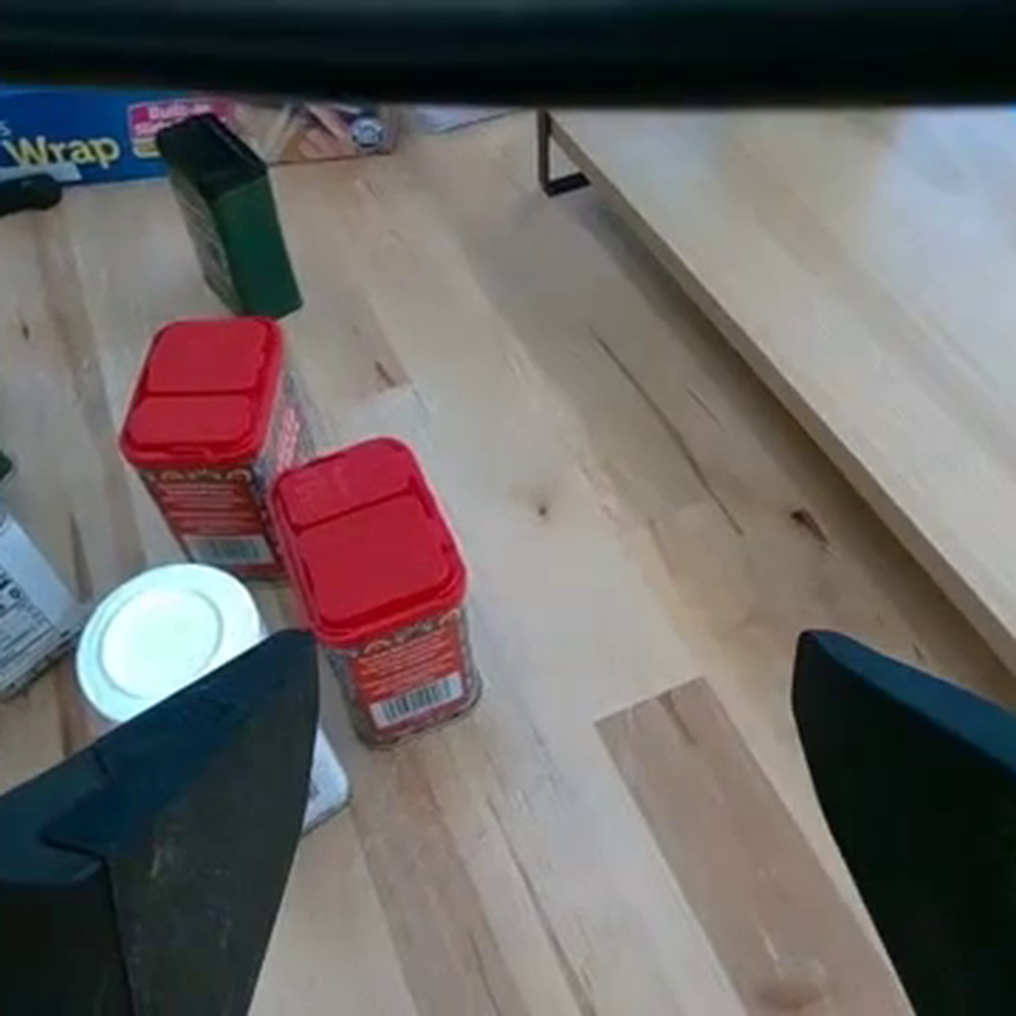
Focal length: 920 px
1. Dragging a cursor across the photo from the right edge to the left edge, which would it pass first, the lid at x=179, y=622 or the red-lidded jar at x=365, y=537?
the red-lidded jar
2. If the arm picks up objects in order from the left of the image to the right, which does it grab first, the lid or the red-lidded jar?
the lid
